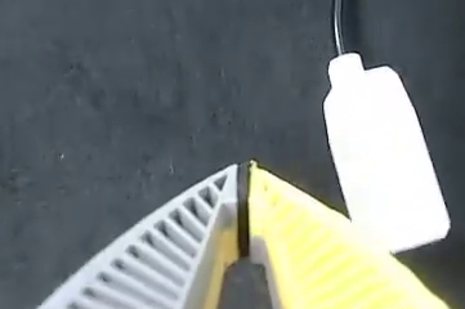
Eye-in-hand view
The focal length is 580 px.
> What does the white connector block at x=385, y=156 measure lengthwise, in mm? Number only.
59
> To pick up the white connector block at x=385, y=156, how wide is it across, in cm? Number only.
2.6
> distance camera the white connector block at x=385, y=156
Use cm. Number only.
16.1
